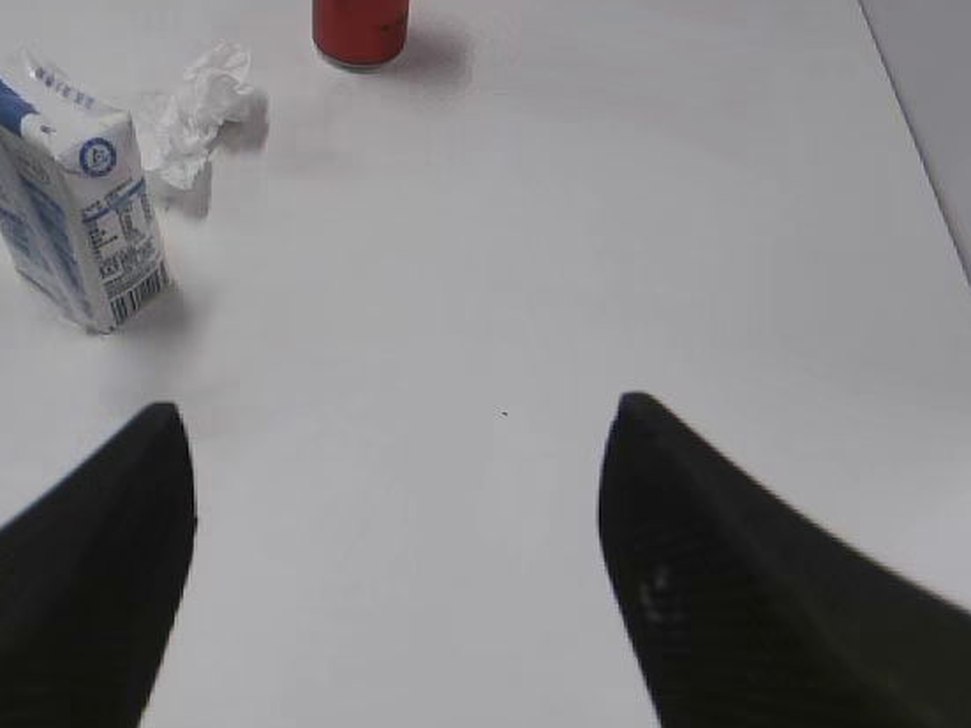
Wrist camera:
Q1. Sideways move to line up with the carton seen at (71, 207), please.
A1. left by 11.5 cm

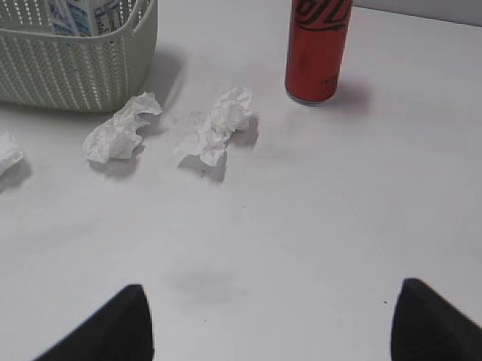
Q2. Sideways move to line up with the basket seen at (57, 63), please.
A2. left by 17.6 cm

